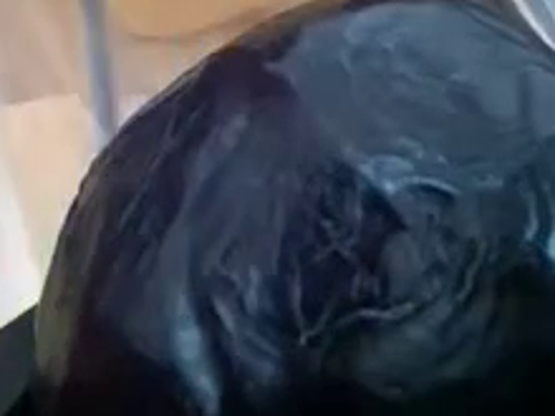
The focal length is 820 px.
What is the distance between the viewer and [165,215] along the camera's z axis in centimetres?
7.0

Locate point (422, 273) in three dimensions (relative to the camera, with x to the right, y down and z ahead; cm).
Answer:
(1.1, 0.5, 6.6)

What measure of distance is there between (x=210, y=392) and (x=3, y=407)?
1.8 centimetres

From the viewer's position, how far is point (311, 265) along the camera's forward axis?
6.6cm

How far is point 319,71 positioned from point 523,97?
1.8 cm

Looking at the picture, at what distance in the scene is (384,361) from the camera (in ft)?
0.216

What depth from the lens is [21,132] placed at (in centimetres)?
31.9

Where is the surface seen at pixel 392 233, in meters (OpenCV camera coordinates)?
(0.009, 0.002, 0.066)

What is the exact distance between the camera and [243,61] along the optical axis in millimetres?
74

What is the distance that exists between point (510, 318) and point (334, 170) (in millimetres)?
19

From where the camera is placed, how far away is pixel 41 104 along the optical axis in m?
0.326

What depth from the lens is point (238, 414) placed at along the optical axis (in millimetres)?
66

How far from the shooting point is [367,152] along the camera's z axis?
6.8 cm

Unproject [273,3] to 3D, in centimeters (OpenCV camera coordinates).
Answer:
(-0.2, -9.1, 36.5)

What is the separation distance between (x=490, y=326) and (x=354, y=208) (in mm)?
15

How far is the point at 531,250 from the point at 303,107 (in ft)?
0.073

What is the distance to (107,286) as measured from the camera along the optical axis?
0.071 metres
